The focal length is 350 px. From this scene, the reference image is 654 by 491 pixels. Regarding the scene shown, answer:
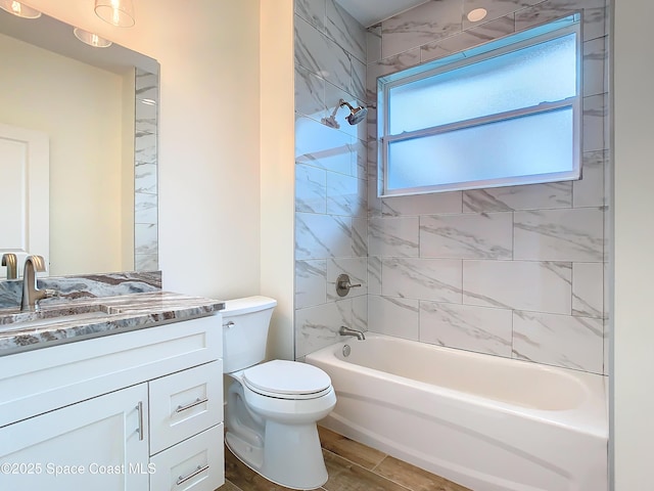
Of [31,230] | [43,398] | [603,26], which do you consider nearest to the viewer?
[43,398]

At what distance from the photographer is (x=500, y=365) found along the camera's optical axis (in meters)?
2.11

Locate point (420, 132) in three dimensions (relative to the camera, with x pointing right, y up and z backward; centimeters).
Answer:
(69, 83, -256)

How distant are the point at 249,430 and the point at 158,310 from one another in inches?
39.2

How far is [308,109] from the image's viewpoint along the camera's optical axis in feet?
7.32

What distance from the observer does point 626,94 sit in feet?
3.66

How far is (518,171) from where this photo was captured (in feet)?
7.13

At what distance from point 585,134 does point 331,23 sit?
1754mm

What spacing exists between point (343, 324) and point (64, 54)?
2.14 metres

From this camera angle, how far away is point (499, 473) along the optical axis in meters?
1.52

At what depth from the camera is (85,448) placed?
1072mm

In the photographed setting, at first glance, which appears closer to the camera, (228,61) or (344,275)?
(228,61)

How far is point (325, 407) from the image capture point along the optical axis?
158cm

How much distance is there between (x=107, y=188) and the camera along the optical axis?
1617 millimetres

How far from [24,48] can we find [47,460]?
4.99 feet

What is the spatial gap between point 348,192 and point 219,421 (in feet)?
5.56

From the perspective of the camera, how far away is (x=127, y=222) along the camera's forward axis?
5.49 feet

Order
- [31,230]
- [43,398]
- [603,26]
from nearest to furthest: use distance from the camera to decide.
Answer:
[43,398] < [31,230] < [603,26]

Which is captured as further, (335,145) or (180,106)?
(335,145)

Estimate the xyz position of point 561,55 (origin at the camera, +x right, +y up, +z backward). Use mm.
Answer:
(1380, 1115, -2039)

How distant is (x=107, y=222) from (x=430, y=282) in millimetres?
1966

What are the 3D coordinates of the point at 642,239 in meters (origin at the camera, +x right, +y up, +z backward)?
(1.00, 0.02, -1.10)

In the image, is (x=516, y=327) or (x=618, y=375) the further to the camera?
(x=516, y=327)
